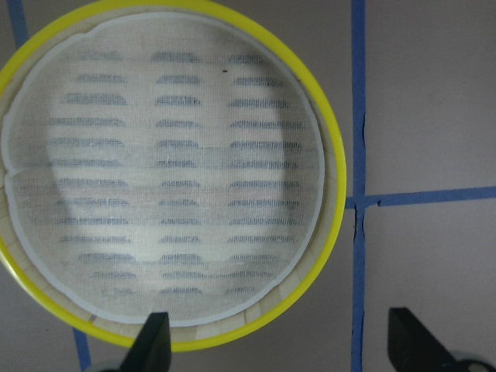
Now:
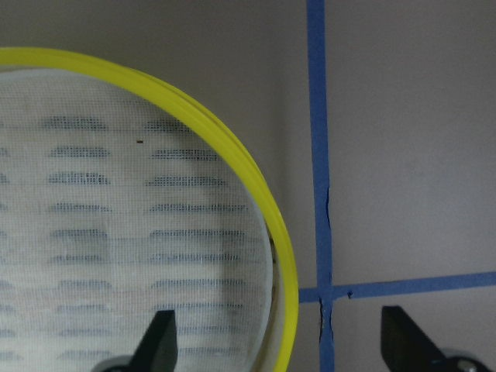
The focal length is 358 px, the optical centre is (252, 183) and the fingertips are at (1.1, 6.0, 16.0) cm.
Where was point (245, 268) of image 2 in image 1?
[301, 172]
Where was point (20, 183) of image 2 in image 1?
[136, 103]
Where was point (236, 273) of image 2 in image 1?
[294, 176]
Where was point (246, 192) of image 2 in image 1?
[305, 111]
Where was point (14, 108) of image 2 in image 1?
[133, 44]
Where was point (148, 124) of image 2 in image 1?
[231, 57]
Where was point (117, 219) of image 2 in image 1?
[206, 132]
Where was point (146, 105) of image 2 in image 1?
[230, 42]
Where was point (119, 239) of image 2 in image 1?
[208, 148]
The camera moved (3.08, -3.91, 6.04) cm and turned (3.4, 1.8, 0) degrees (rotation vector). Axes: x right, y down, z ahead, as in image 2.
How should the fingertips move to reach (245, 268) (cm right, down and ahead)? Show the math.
Match in image 1: (301, 172)
Lens distortion: small
Without the rotation = (301, 172) rotated by (-3.4, -1.8, 0) degrees = (290, 193)
Disparity in y = 193 − 268 = -75 px
Pixels from centre = 193 − 183 = 10 px
Depth = (focal length × move down − pixels from centre × move ahead) / disparity = (358 × (-3.91) − 10 × 6.04) / (-75) = (-1399.78 − 60.4) / (-75) = -1460.18 / (-75) = 19.5 cm
Right of the camera = (x − centre x) × depth / focal length = (245 − 252) × 19.5 / 358 = -0.4 cm
Down from the camera = (y − centre y) × depth / focal length = (268 − 183) × 19.5 / 358 = 4.6 cm
Offset = (right, down, depth) − fingertips = (-0.4, 4.6, 19.5) − (1.1, 6.0, 16.0) = (-1.5, -1.4, 3.5) cm
Between the fingers? no
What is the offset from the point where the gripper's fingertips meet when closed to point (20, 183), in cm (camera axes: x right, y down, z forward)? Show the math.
Match in image 1: (136, 103)
Lens distortion: small
Without the rotation = (136, 103) rotated by (-3.4, -1.8, 0) degrees = (125, 124)
Disparity in x = 125 − 20 = 105 px
Pixels from centre = 125 − 252 = -127 px
Depth = (focal length × move right − pixels from centre × move ahead) / disparity = (358 × 3.08 − (-127) × 6.04) / 105 = (1102.64 − (-767.08)) / 105 = 1869.72 / 105 = 17.8 cm
Right of the camera = (x − centre x) × depth / focal length = (20 − 252) × 17.8 / 358 = -11.5 cm
Down from the camera = (y − centre y) × depth / focal length = (183 − 183) × 17.8 / 358 = 0.0 cm
Offset = (right, down, depth) − fingertips = (-11.5, 0.0, 17.8) − (1.1, 6.0, 16.0) = (-12.6, -6.0, 1.8) cm
Between the fingers? no
